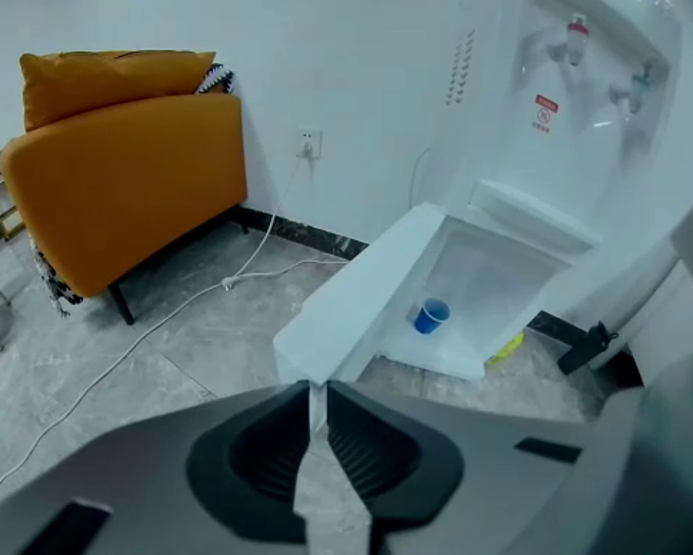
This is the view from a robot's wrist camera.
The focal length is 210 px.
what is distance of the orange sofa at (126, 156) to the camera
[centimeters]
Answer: Around 28.2 cm.
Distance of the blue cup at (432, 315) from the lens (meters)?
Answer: Around 0.501 m.
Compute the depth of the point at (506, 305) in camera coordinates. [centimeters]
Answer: Around 42.6 cm.
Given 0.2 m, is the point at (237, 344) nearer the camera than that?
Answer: No.
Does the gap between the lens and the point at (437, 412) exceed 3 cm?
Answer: Yes.
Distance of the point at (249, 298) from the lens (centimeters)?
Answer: Around 59.6 cm.
